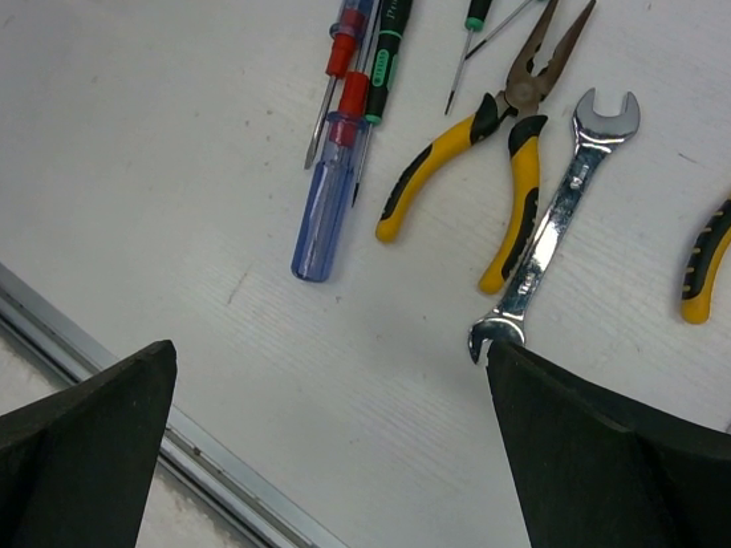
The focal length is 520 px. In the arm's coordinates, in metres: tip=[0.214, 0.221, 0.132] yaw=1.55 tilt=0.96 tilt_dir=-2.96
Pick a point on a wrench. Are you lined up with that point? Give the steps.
Wrench: at (598, 134)
Going straight down, the gripper lands at: (404, 339)
Gap right in the image ≈ 0.103 m
Gap up in the image ≈ 0.104 m
Image right, in the arm's axes = (cos(yaw), sin(yaw)) = (cos(1.55), sin(1.55)) = (0.021, 1.000)
Image up, in the arm's axes = (-sin(yaw), cos(yaw)) = (-1.000, 0.021)
Move = gap right × image right + gap up × image up = 0.103 × (0.021, 1.000) + 0.104 × (-1.000, 0.021) = (-0.102, 0.105) m
Target = tip + move = (0.214, 0.221) + (-0.102, 0.105) = (0.112, 0.326) m
Distance to move = √((-0.102)² + 0.105²) = 0.146 m
Lined up (within 0.02 m)? 0.146 ≥ 0.02, so no
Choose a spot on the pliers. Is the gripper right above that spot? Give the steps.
Pliers: at (524, 92)
Going straight down, the gripper lands at: (404, 339)
Gap right in the image ≈ 0.067 m
Gap up in the image ≈ 0.127 m
Image right, in the arm's axes = (cos(yaw), sin(yaw)) = (cos(1.55), sin(1.55)) = (0.021, 1.000)
Image up, in the arm's axes = (-sin(yaw), cos(yaw)) = (-1.000, 0.021)
Move = gap right × image right + gap up × image up = 0.067 × (0.021, 1.000) + 0.127 × (-1.000, 0.021) = (-0.126, 0.070) m
Target = tip + move = (0.214, 0.221) + (-0.126, 0.070) = (0.088, 0.291) m
Distance to move = √((-0.126)² + 0.070²) = 0.144 m
Lined up (within 0.02 m)? 0.144 ≥ 0.02, so no
